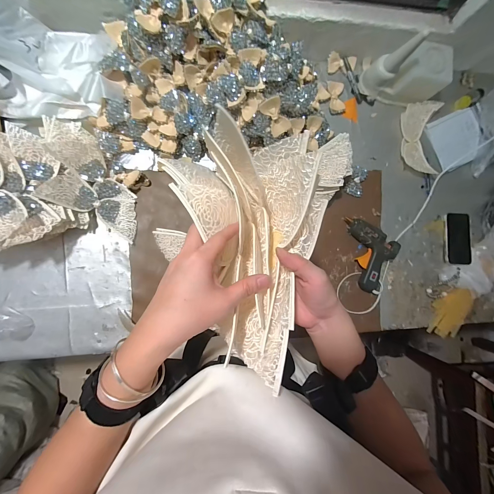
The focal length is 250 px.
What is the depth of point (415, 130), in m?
0.726
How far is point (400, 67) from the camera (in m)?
0.618
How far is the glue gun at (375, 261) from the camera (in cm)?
70.5
